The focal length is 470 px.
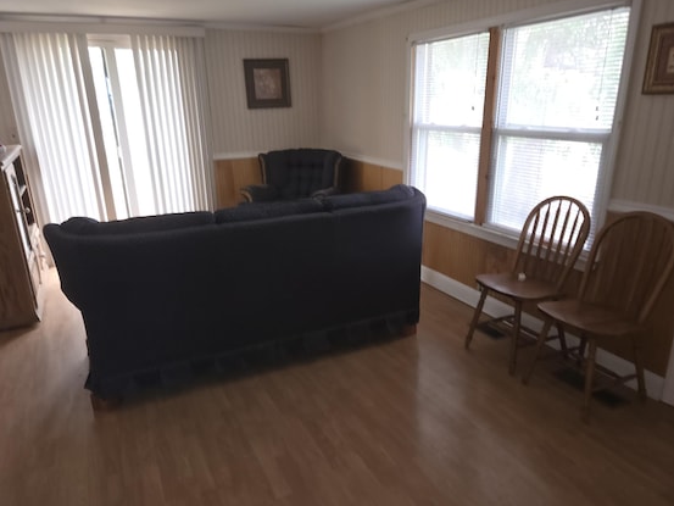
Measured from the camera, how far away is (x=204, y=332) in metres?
2.61

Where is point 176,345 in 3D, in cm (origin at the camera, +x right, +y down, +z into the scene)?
(-88, 51, 257)

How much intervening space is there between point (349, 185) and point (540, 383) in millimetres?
3201

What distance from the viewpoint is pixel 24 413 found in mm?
2534

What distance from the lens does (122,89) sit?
491cm

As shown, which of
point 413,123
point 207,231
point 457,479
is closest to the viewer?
point 457,479

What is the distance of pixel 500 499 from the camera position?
1.89 metres

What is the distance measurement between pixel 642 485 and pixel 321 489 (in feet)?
4.41

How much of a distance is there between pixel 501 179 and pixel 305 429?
2.17 m

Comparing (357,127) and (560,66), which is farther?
(357,127)

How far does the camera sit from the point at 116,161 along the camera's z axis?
5.05 m

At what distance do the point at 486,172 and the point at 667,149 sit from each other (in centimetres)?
124

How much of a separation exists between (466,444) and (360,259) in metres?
1.22

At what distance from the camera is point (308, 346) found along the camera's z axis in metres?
2.91

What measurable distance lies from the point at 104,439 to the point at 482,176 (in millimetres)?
2890

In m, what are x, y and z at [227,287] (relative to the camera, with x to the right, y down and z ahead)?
(-0.60, 0.19, 2.59)

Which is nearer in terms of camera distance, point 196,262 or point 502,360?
point 196,262

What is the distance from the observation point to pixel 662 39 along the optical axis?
2.22 metres

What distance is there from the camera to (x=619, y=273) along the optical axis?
256cm

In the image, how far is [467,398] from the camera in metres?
2.56

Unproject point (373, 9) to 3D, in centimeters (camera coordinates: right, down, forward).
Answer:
(33, -219, 426)

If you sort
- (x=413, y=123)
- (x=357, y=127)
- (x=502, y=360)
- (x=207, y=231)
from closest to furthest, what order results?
(x=207, y=231) → (x=502, y=360) → (x=413, y=123) → (x=357, y=127)

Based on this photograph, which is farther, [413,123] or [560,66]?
[413,123]
